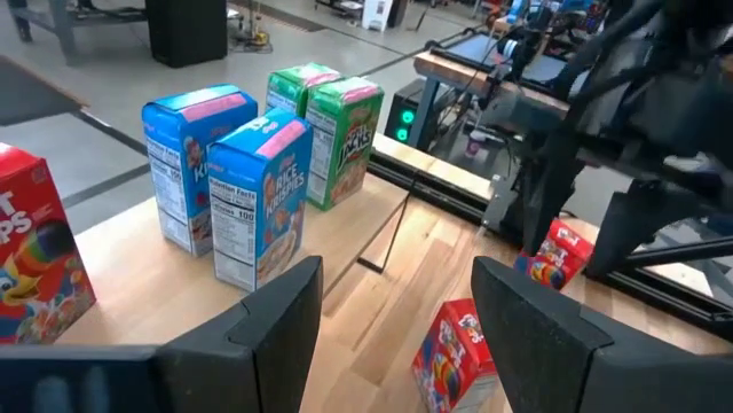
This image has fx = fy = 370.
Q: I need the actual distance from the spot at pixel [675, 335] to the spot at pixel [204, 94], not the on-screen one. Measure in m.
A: 0.724 meters
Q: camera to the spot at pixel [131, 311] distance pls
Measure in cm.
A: 26.1 centimeters
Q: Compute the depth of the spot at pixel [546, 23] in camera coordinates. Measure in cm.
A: 153.8 centimeters
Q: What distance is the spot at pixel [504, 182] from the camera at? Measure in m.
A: 0.796 meters
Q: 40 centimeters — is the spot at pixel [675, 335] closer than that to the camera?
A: No
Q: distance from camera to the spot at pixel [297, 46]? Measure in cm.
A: 415.1 centimeters
